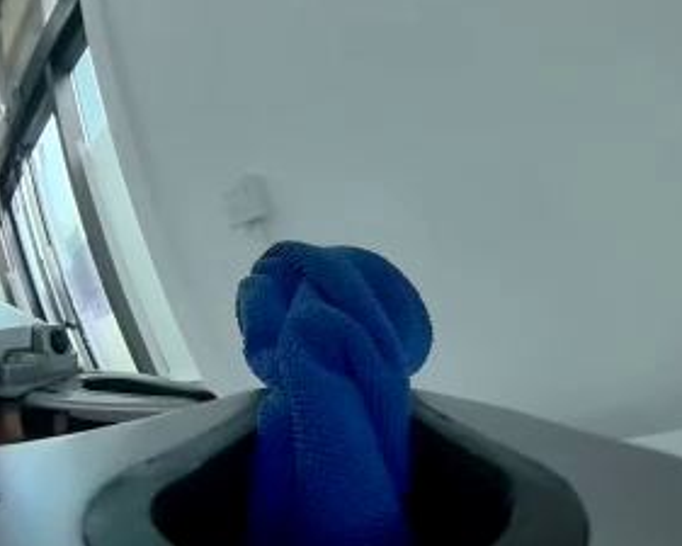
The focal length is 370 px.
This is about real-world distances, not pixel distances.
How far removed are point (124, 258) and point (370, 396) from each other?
1.819 meters

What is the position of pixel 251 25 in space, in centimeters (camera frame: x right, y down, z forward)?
(-17.1, -45.5, 57.5)

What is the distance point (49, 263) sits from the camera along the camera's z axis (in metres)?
1.999

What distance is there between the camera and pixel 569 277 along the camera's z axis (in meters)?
0.459

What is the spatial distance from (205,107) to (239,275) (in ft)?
1.173

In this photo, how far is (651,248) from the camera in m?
0.393

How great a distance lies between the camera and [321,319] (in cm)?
8.7

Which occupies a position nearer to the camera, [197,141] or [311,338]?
[311,338]

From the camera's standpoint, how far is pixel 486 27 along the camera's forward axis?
1.325 ft

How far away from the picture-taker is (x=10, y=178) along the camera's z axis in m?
2.153

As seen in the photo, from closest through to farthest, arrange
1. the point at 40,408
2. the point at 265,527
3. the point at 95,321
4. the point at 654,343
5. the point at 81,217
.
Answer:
the point at 265,527, the point at 40,408, the point at 654,343, the point at 81,217, the point at 95,321

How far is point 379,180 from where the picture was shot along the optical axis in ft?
1.817

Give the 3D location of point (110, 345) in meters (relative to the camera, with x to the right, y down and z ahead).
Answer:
(-1.280, 0.440, 1.881)

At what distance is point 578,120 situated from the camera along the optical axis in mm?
390

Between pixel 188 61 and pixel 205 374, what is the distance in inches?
29.30

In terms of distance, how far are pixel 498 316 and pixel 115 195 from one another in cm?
164.9

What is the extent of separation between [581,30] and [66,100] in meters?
2.166

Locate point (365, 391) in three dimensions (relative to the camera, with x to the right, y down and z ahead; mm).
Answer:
(5, 27, 83)

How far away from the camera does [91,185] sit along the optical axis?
156.0cm

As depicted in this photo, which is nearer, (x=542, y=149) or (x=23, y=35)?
(x=542, y=149)

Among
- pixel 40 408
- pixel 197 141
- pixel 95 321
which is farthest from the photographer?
pixel 95 321

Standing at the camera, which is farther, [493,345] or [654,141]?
[493,345]

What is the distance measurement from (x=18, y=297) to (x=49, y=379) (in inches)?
150.55
